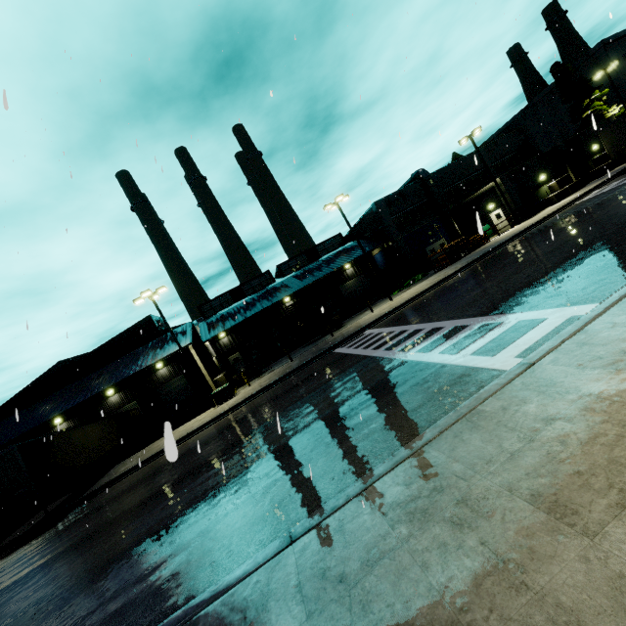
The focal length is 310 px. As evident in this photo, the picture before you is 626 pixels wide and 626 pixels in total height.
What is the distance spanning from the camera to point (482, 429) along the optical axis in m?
4.63

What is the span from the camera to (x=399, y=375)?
31.4 feet

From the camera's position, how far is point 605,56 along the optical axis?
149ft

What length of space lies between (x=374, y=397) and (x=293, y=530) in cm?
475

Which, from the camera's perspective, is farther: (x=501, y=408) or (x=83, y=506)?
(x=83, y=506)

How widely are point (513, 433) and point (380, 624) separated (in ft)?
9.09

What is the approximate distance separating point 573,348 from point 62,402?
111 ft

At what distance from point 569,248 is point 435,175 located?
29.1 m

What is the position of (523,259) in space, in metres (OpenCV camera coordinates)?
(10.51, -2.66, 15.61)

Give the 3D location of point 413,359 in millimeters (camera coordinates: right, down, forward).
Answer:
(3286, 1523, 10258)

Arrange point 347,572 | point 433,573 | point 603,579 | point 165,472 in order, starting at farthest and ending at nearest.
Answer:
point 165,472 → point 347,572 → point 433,573 → point 603,579

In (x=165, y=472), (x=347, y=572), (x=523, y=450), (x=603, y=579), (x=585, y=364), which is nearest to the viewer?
(x=603, y=579)

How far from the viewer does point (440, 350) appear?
31.7 feet

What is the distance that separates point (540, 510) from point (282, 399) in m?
12.8

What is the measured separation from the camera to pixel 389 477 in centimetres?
474

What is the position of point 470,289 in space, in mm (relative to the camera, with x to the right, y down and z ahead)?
(7957, -1207, 15766)

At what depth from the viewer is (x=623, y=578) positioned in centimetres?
226

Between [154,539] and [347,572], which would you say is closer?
[347,572]

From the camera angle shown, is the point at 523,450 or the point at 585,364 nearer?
the point at 523,450

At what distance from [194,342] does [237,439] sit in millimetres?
21959

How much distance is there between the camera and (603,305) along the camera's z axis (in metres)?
6.18

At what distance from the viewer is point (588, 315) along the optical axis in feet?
20.1

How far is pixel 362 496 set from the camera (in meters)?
4.68
